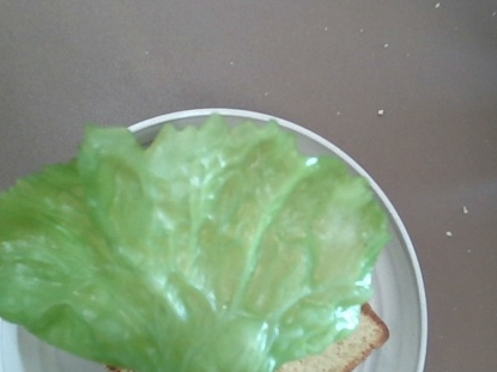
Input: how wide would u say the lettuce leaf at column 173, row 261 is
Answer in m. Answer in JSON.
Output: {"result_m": 0.095}
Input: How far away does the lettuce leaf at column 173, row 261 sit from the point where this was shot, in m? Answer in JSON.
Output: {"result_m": 0.121}
